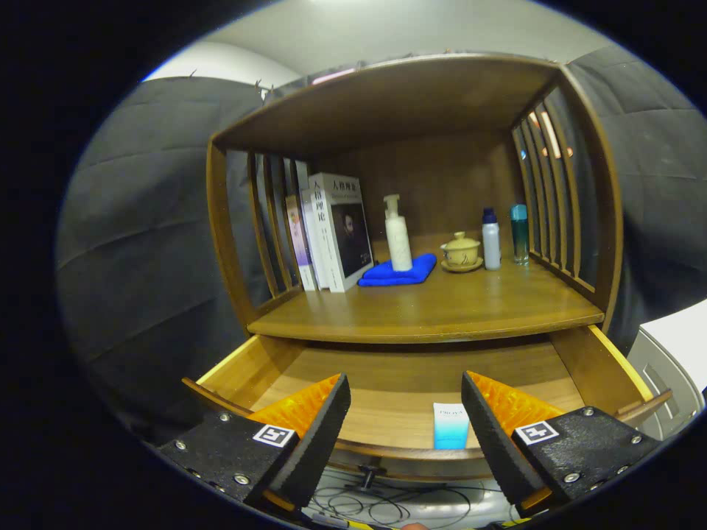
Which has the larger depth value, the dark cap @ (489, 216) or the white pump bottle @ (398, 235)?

The white pump bottle.

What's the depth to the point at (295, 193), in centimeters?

52 cm.

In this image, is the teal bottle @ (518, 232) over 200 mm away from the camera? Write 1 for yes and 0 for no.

1

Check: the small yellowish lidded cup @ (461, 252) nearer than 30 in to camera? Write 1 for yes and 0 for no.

1

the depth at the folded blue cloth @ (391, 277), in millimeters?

461 mm.

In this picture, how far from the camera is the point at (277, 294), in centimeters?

47 cm.

